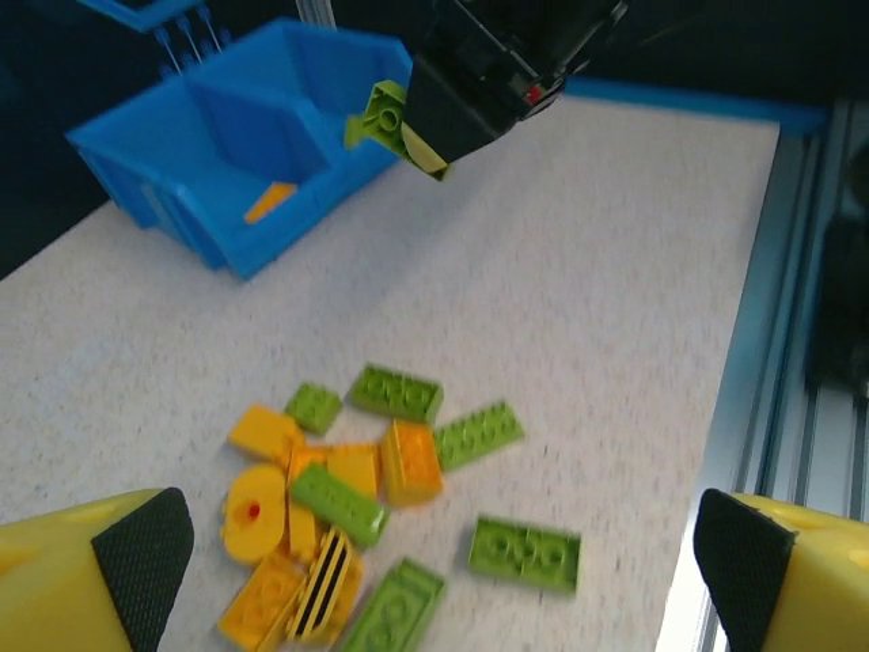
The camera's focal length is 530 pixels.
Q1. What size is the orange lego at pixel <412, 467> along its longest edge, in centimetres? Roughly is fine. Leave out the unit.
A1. 5

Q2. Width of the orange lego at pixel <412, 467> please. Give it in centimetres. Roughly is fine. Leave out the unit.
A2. 4

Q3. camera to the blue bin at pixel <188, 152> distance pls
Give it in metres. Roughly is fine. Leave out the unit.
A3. 0.63

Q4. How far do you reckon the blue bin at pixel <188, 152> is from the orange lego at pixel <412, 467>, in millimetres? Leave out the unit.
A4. 504

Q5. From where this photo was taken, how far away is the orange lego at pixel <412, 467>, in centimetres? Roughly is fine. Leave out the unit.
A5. 35

